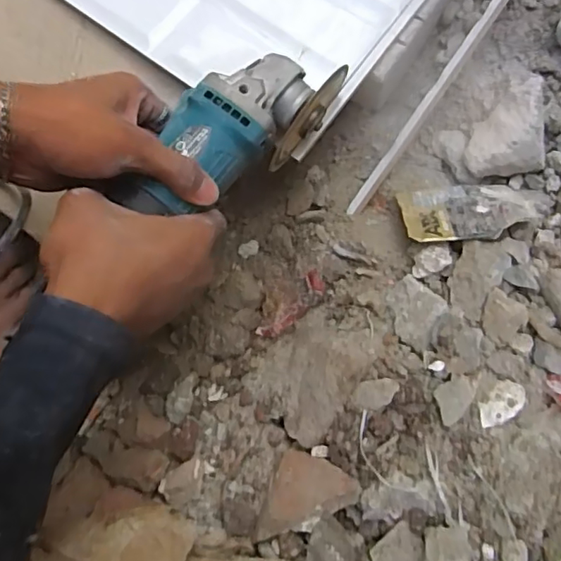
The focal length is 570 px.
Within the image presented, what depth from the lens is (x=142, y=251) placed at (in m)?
0.347

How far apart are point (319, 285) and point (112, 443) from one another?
0.216m

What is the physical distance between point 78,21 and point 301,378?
370 mm

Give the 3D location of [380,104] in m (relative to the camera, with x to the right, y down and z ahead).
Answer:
(0.099, -0.175, 0.538)

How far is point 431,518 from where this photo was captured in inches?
15.13

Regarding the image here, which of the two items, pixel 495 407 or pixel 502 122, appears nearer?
pixel 495 407

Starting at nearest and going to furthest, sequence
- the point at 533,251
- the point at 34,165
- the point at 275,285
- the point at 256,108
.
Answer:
the point at 34,165, the point at 256,108, the point at 533,251, the point at 275,285

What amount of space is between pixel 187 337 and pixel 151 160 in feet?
0.651

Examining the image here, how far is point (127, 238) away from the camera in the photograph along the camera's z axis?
1.144 ft

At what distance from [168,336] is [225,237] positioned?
100 mm

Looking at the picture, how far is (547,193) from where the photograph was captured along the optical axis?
0.469m

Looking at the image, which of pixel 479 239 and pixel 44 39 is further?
pixel 44 39

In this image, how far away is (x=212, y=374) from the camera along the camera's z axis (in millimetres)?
494

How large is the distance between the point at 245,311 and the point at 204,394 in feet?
0.244

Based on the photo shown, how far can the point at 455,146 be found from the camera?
1.600ft

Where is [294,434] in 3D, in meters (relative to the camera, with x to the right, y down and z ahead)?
(0.012, 0.112, 0.443)

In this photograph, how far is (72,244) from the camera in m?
0.341

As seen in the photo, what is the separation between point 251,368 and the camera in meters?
0.490

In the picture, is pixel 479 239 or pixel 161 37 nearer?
pixel 479 239

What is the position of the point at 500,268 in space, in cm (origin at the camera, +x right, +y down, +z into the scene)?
(17.4, -1.1, 43.6)

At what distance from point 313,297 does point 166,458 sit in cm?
16.9

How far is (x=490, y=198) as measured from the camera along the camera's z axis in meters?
0.450

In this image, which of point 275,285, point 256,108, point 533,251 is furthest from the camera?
point 275,285
